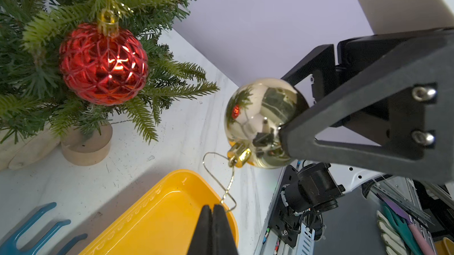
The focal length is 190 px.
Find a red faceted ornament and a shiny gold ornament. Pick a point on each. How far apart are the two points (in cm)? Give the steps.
Red faceted ornament: at (104, 68), depth ≈ 11.8 cm
Shiny gold ornament: at (265, 103), depth ≈ 11.2 cm
Offset in the image plane ≈ 10.0 cm
Depth offset = 11.8 - 11.2 = 0.6 cm
Distance = √(offset in the image plane² + depth offset²) = √(10.0² + 0.6²) = 10.0 cm
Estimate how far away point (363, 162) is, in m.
0.100
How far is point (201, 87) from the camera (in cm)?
20.3
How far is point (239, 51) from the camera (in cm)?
71.5
